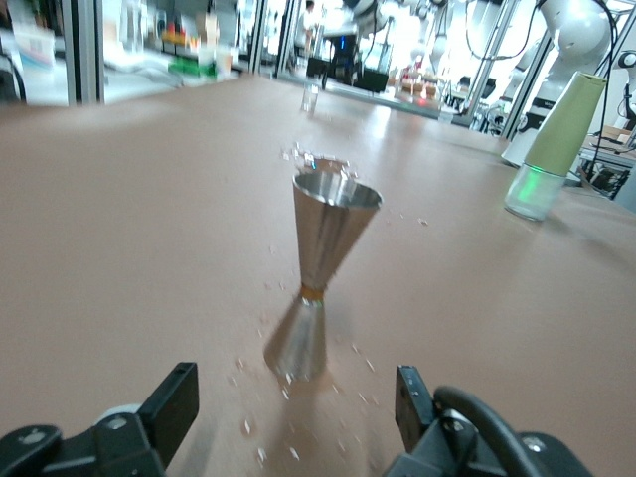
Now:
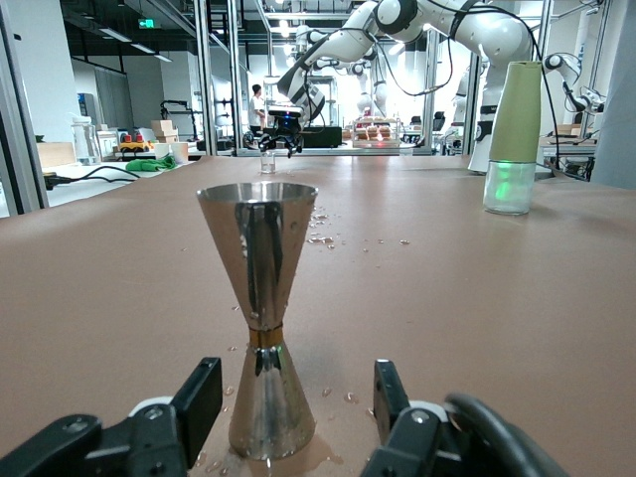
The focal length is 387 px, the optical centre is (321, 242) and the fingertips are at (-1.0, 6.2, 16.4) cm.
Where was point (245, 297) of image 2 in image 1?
[312, 266]
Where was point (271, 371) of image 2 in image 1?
[308, 318]
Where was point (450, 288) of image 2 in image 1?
[453, 278]
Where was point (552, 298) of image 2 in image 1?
[536, 309]
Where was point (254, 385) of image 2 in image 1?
[294, 325]
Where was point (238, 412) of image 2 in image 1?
[276, 340]
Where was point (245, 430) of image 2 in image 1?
[278, 353]
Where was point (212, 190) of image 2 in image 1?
[301, 178]
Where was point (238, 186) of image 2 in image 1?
[322, 176]
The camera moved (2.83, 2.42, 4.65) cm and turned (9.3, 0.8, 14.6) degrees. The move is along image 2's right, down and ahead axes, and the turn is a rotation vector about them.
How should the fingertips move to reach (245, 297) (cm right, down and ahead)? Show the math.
Match in image 1: (312, 266)
Lens distortion: small
Corrected for the turn = (312, 266) rotated by (-9.3, -0.8, -14.6) degrees = (321, 332)
Parallax in x = 321 - 245 = 76 px
Pixels from centre = 321 - 321 = 0 px
Depth = (focal length * move right - pixels from centre * move ahead) / parallax = (387 * 2.83 - 0 * 4.65) / 76 = (1095.21 - 0) / 76 = 1095.21 / 76 = 14.4 cm
Right of the camera = (x - centre x) * depth / focal length = (245 - 321) * 14.4 / 387 = -2.8 cm
Down from the camera = (y - centre y) * depth / focal length = (297 - 242) * 14.4 / 387 = 2.0 cm
Offset = (right, down, depth) - fingertips = (-2.8, 2.0, 14.4) - (-1.0, 6.2, 16.4) = (-1.8, -4.2, -2.0) cm
If I closed now, would that point be between the fingertips? no
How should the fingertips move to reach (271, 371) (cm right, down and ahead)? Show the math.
Match in image 1: (308, 318)
Lens distortion: small
Corrected for the turn = (308, 318) rotated by (-9.3, -0.8, -14.6) degrees = (331, 387)
Parallax in x = 331 - 271 = 60 px
Pixels from centre = 331 - 321 = 10 px
Depth = (focal length * move right - pixels from centre * move ahead) / parallax = (387 * 2.83 - 10 * 4.65) / 60 = (1095.21 - 46.5) / 60 = 1048.71 / 60 = 17.5 cm
Right of the camera = (x - centre x) * depth / focal length = (271 - 321) * 17.5 / 387 = -2.3 cm
Down from the camera = (y - centre y) * depth / focal length = (371 - 242) * 17.5 / 387 = 5.8 cm
Offset = (right, down, depth) - fingertips = (-2.3, 5.8, 17.5) - (-1.0, 6.2, 16.4) = (-1.3, -0.4, 1.1) cm
If I closed now, would that point be between the fingertips? maybe
